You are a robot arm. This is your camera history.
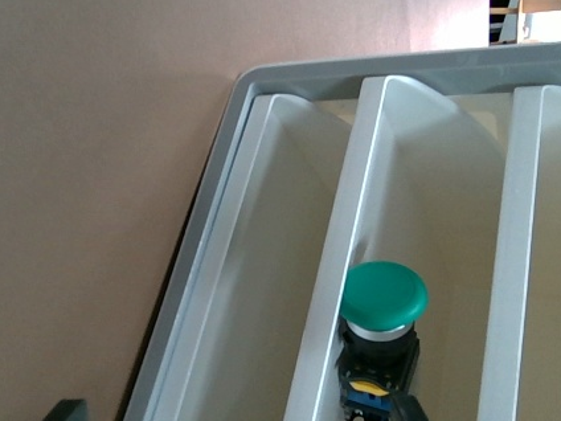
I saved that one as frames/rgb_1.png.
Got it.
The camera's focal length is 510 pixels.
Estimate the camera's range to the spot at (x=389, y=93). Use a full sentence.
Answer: The spot at (x=389, y=93) appears at a camera distance of 25.1 cm.
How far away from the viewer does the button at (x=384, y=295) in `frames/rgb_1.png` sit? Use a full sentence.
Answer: From where the picture was taken, the button at (x=384, y=295) in `frames/rgb_1.png` is about 21.1 cm away.
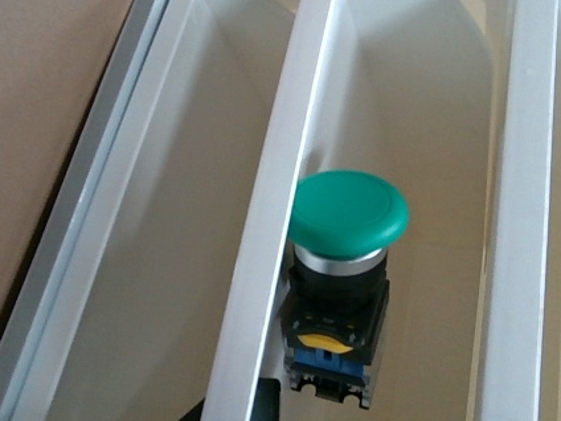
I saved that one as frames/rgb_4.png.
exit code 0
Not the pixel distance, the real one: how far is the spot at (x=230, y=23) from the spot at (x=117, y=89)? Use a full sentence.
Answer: The 3D distance between the spot at (x=230, y=23) and the spot at (x=117, y=89) comes to 6.6 cm.
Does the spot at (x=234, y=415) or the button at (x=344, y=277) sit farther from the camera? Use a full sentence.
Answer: Between the button at (x=344, y=277) and the spot at (x=234, y=415), the one that lies farther from the camera is the button at (x=344, y=277).
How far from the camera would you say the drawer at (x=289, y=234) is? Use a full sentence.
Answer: The drawer at (x=289, y=234) appears at a camera distance of 14.9 cm.
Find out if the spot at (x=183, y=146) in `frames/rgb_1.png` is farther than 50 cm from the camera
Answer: No.
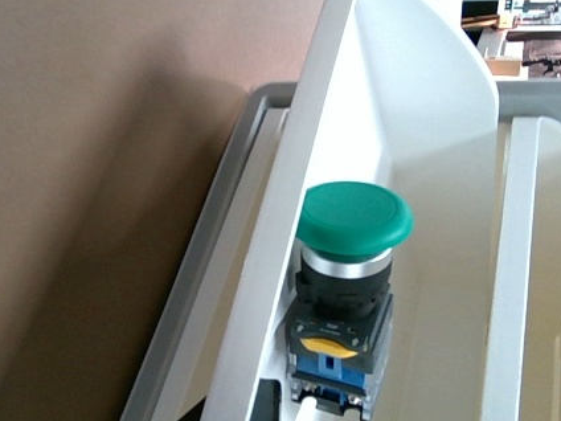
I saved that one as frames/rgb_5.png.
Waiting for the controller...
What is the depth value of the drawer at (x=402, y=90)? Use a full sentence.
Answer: In this image, the depth of the drawer at (x=402, y=90) is roughly 24.9 cm.
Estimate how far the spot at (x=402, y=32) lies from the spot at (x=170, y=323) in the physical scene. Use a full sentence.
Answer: The vector from the spot at (x=170, y=323) to the spot at (x=402, y=32) has a length of 16.7 cm.
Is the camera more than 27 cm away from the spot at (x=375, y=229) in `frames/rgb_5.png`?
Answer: No.
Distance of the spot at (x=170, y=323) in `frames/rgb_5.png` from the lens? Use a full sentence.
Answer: The camera depth at the spot at (x=170, y=323) in `frames/rgb_5.png` is 24.0 cm.
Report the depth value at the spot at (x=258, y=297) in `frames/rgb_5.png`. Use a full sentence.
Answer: The spot at (x=258, y=297) in `frames/rgb_5.png` sits 13.7 cm from the camera.
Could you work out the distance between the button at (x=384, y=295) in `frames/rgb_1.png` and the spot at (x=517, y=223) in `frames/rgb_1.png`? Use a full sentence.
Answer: The 3D distance between the button at (x=384, y=295) in `frames/rgb_1.png` and the spot at (x=517, y=223) in `frames/rgb_1.png` comes to 6.0 cm.
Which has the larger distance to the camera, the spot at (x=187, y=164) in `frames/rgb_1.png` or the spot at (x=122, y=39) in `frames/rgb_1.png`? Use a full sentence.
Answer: From the camera's viewpoint, the farther of the spot at (x=187, y=164) in `frames/rgb_1.png` and the spot at (x=122, y=39) in `frames/rgb_1.png` is the spot at (x=187, y=164) in `frames/rgb_1.png`.
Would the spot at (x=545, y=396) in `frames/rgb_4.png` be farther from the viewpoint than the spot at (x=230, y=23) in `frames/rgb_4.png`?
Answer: Yes.
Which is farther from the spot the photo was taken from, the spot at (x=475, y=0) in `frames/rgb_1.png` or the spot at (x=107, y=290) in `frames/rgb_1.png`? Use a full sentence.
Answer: For the spot at (x=475, y=0) in `frames/rgb_1.png` versus the spot at (x=107, y=290) in `frames/rgb_1.png`, the deeper object is the spot at (x=475, y=0) in `frames/rgb_1.png`.
